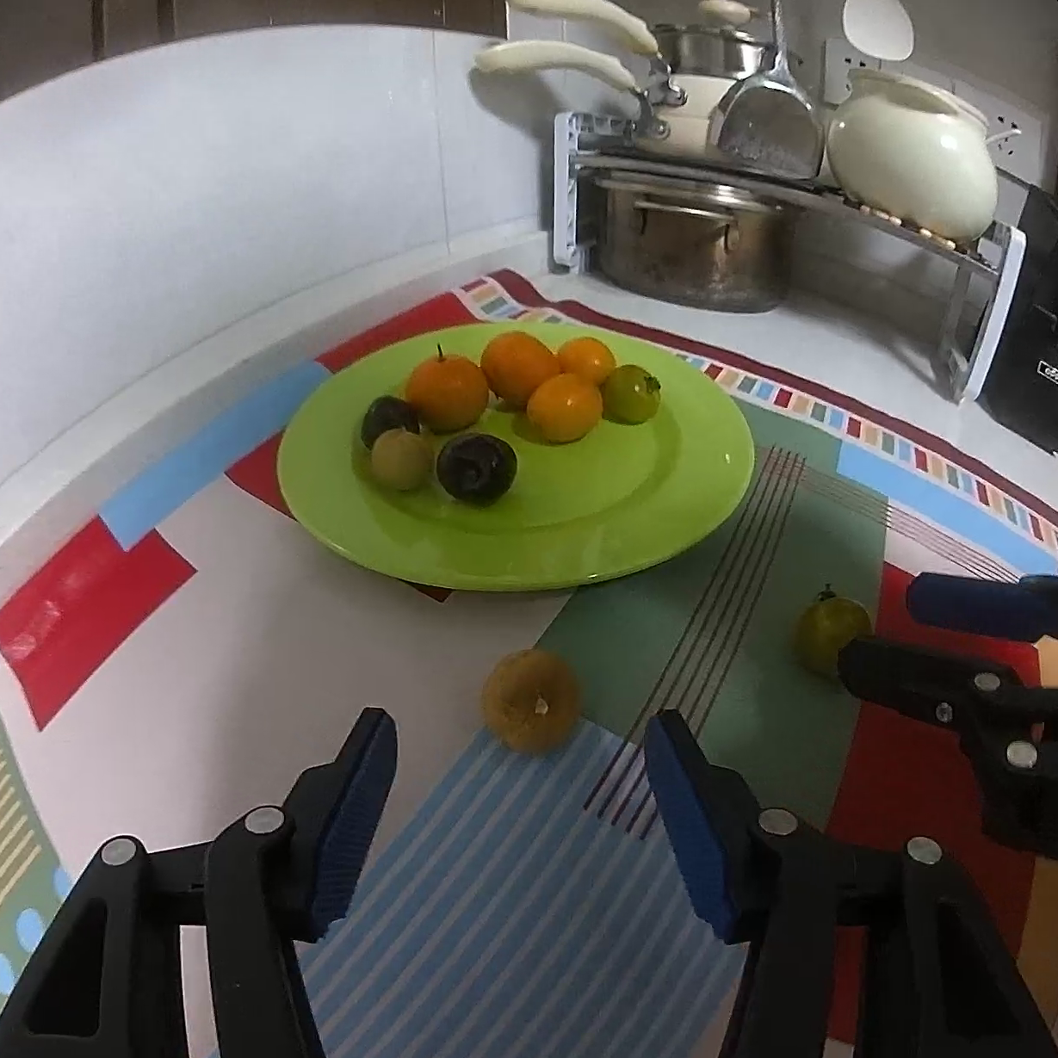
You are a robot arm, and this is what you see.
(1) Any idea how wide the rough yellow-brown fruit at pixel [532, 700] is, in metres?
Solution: Around 0.029m across.
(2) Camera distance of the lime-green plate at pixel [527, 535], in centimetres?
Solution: It's 19.4cm away.
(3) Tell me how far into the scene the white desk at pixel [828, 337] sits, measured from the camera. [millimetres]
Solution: Somewhere near 379mm.
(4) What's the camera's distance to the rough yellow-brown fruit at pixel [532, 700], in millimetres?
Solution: I'd estimate 138mm.
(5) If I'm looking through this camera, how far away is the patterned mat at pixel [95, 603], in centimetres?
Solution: I'd say 18.6cm.
